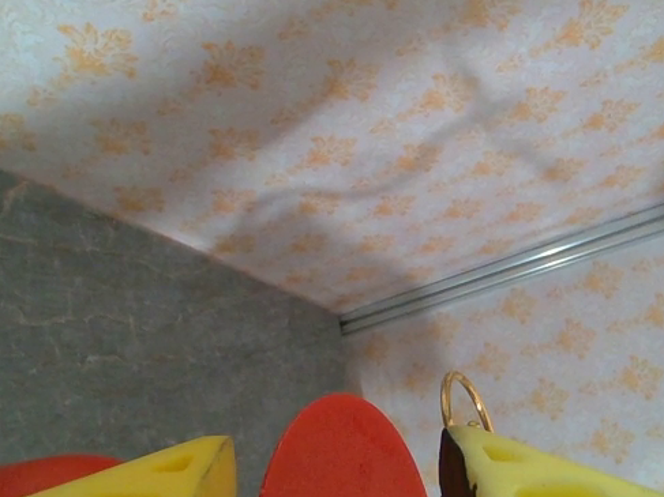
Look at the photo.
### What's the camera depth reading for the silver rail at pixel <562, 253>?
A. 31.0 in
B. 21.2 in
A

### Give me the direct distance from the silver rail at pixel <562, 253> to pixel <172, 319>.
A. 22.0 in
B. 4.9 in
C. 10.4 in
A

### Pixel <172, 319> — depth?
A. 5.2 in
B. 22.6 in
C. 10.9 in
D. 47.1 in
B

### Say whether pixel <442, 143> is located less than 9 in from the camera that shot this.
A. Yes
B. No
B

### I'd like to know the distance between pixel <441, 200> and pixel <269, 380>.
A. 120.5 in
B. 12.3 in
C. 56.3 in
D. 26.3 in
B

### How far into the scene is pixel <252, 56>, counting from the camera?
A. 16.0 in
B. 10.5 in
A

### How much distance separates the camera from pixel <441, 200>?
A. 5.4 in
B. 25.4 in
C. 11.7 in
B

